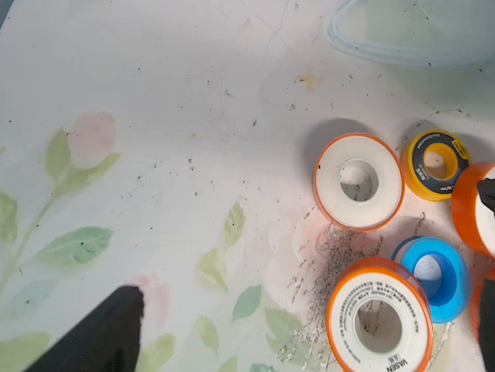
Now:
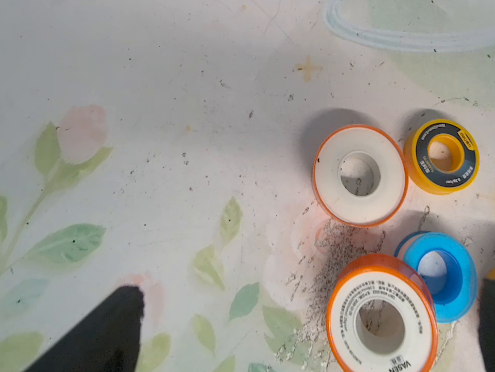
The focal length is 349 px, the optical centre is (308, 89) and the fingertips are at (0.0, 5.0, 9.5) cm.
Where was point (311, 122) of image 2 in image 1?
[313, 130]
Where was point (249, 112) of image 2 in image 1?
[253, 121]
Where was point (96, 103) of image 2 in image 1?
[105, 110]
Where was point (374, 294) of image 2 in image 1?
[373, 294]
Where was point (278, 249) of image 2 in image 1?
[280, 253]
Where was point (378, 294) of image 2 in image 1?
[376, 295]
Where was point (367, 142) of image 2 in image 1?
[366, 150]
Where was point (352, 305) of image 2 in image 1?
[351, 306]
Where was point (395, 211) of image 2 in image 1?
[392, 216]
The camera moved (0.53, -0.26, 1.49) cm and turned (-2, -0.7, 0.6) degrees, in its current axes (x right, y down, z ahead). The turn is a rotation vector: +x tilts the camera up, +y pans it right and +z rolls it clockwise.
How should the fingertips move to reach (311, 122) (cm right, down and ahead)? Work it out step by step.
In image 1: (313, 130)
Lens distortion: small
Corrected for the turn = (313, 130) rotated by (2, 0.7, -0.6) degrees = (318, 118)
Shift in x = 318 - 311 = 7 px, too small to triangulate
Depth by eye ≈ 29.7 cm
Right of the camera ≈ 0.3 cm
Down from the camera ≈ 2.6 cm
From the fingertips = (right, down, depth) - fingertips = (0.3, 2.6, 29.7) - (0.0, 5.0, 9.5) = (0.3, -2.4, 20.2) cm
Would the fingertips close on that exact spot? no
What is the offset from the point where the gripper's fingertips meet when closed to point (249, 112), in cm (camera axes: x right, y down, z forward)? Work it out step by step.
In image 1: (253, 121)
Lens distortion: small
Corrected for the turn = (253, 121) rotated by (2, 0.7, -0.6) degrees = (258, 109)
Shift in x = 258 - 249 = 9 px, too small to triangulate
Depth by eye ≈ 29.7 cm
Right of the camera ≈ -5.0 cm
Down from the camera ≈ 1.8 cm
From the fingertips = (right, down, depth) - fingertips = (-5.0, 1.8, 29.7) - (0.0, 5.0, 9.5) = (-5.0, -3.2, 20.2) cm
Would the fingertips close on that exact spot? no
